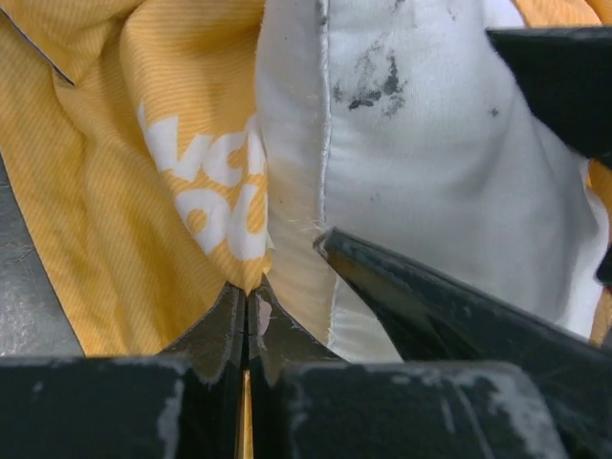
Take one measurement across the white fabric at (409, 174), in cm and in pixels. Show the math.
True size ≈ 11.0 cm
Endpoints: (269, 184), (584, 163)
Size in pixels = √((584 − 269)² + (184 − 163)²) = 316 px
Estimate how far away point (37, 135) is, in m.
0.20
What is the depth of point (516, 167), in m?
0.12
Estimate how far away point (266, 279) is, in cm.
13.2
